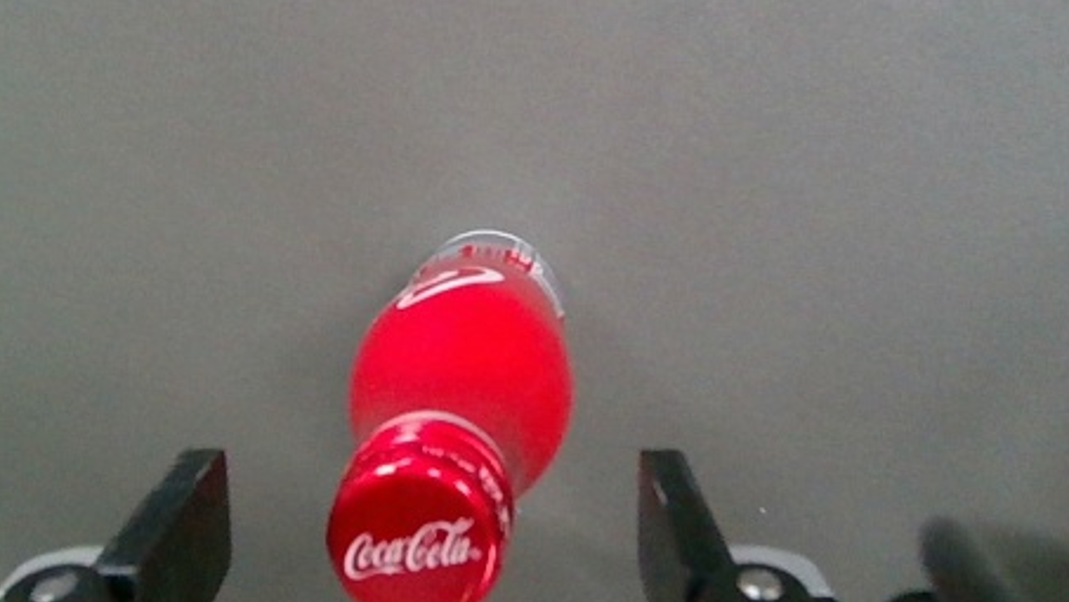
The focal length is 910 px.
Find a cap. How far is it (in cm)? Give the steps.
Position in the image: (423, 515)
Edge pixels: (337, 498), (507, 540)
Span in the image = √((507 - 337)² + (540 - 498)²) = 175 px
Physical span ≈ 2.5 cm
Depth = focal length · physical span / span in the image = 910 · 2.5 / 175 = 13.0 cm
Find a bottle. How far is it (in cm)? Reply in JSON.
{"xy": [463, 374], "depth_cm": 16.7}
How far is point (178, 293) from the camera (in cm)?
32.0
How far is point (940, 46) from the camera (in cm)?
30.2
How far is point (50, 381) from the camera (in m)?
0.324
